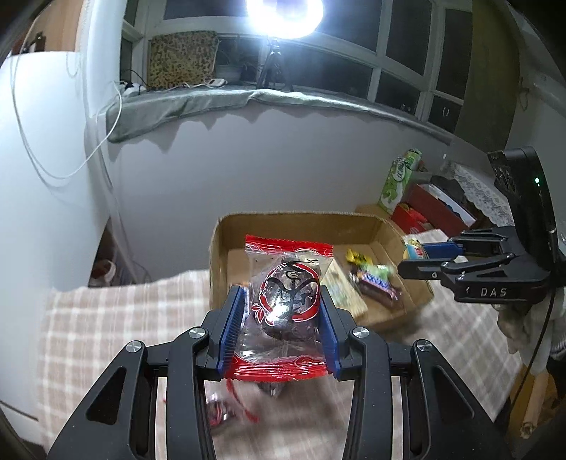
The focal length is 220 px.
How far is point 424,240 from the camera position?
0.398 m

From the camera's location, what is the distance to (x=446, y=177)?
97.8 cm

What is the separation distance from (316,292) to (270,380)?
0.159ft

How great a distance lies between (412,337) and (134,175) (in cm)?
72.9

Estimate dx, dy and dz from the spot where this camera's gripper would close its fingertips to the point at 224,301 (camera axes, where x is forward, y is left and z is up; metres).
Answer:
(0.105, 0.062, -0.040)

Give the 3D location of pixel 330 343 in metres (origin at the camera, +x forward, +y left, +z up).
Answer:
(0.078, -0.021, -0.043)

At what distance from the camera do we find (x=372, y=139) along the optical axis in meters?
0.718

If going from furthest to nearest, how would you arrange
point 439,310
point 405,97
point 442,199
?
1. point 405,97
2. point 442,199
3. point 439,310

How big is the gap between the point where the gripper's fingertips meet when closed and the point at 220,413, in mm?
128

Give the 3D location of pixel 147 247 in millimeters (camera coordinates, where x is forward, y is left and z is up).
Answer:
(680, 472, -44)

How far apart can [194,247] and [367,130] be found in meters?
0.767

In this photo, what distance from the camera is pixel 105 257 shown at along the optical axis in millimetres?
564

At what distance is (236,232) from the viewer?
0.299 m

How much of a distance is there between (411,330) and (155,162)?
686mm

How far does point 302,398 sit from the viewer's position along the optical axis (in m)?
0.176

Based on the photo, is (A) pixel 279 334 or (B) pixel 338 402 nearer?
(A) pixel 279 334

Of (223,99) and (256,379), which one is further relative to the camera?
(223,99)

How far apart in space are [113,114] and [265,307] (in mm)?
603

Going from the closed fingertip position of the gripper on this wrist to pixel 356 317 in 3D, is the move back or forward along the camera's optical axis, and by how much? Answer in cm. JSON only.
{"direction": "forward", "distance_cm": 9.0}

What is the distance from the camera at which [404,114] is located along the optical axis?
4.616 ft

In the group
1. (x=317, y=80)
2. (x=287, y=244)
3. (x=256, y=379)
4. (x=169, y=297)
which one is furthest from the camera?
(x=317, y=80)

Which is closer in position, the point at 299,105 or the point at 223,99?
the point at 223,99

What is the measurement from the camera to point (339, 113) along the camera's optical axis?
2.000 ft

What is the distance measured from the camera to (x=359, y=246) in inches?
13.77

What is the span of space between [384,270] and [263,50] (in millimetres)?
1325

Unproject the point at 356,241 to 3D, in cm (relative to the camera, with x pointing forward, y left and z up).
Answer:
(34.8, -12.9, -0.9)

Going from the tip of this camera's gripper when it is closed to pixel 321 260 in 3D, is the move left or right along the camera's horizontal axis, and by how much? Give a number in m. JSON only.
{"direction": "right", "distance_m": 0.025}
